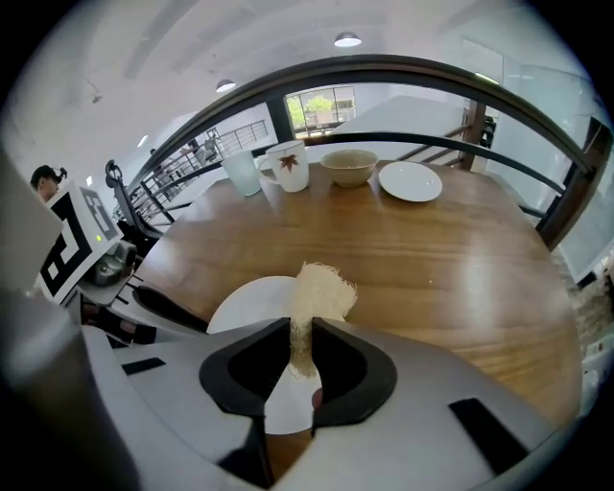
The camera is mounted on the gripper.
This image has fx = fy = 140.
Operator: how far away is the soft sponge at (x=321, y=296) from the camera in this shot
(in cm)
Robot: Around 11.7cm
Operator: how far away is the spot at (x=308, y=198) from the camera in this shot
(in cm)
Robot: Around 27.6cm
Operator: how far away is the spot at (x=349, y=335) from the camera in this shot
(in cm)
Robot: Around 7.4cm
